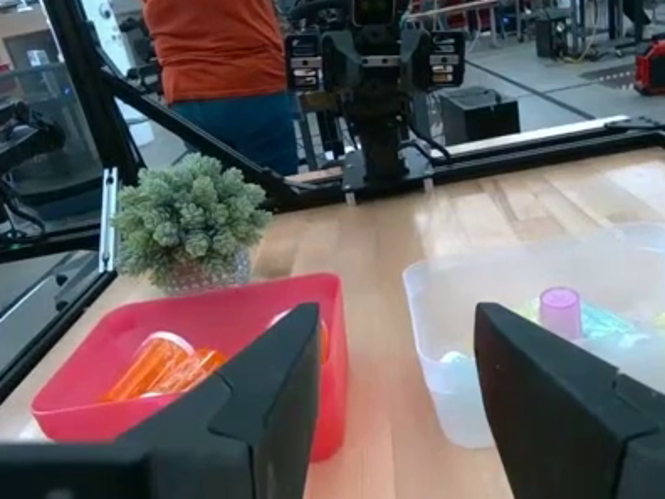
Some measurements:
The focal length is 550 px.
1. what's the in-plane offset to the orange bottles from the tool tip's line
14.7 centimeters left, 15.8 centimeters down
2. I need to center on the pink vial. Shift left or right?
Right
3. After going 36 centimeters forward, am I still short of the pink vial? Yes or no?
No
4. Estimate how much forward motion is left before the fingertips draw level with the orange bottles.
About 21.7 centimeters
